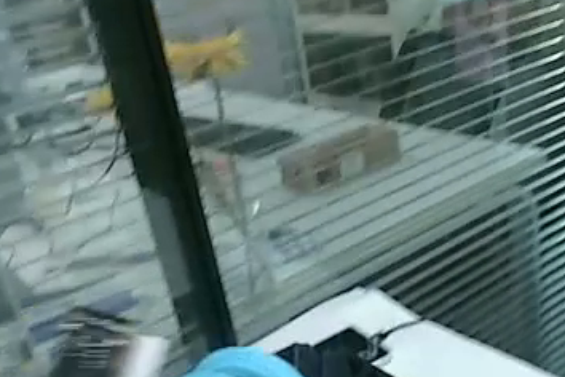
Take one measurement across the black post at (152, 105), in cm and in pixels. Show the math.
Physical size ≈ 5.6 cm
Edge pixels: (118, 116), (175, 99)
Size in pixels = √((175 − 118)² + (116 − 99)²) = 59 px
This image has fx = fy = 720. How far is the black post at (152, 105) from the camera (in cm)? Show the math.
Distance = focal length × physical size ÷ size in pixels = 720 × 5.6 ÷ 59 = 68.3 cm
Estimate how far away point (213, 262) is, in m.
0.758
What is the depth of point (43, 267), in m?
0.700
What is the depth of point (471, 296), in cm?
101.8
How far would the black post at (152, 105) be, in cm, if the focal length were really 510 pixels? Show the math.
Distance = focal length × physical size ÷ size in pixels = 510 × 5.6 ÷ 59 = 48.4 cm
